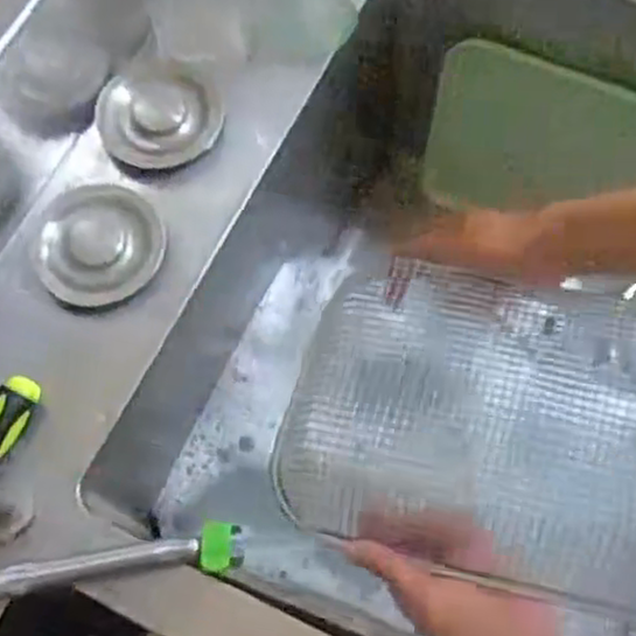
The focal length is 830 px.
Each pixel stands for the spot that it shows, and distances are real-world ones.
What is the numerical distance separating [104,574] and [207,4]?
43.1 cm

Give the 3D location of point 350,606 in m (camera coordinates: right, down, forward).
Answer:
(0.025, 0.219, 0.614)

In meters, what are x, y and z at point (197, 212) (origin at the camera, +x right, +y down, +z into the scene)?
(-0.082, -0.071, 0.574)

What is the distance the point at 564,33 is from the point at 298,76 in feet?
0.732

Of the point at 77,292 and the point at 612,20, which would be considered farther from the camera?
the point at 612,20

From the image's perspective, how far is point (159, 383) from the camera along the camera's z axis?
0.683 metres

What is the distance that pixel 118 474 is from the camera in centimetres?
65.8

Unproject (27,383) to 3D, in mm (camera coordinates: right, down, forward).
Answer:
(-176, 40, 506)

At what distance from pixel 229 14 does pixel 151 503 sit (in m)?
0.391

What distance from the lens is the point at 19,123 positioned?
0.582 m

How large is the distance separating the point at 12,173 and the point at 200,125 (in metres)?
0.133

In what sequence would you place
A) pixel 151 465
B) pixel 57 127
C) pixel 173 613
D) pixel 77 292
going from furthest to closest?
pixel 151 465
pixel 57 127
pixel 77 292
pixel 173 613

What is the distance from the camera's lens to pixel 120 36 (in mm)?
616

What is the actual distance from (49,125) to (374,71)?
0.999ft

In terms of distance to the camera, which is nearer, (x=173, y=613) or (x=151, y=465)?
(x=173, y=613)

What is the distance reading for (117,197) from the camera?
564 millimetres

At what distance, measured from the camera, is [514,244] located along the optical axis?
1.730ft

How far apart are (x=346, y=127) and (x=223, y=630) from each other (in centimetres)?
51.6

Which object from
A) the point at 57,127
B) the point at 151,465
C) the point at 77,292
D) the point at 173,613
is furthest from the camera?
the point at 151,465

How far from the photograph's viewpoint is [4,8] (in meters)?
0.551

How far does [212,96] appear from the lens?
0.596m

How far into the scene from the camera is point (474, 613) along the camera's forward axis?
0.468 metres

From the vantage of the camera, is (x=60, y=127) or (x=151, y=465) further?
(x=151, y=465)
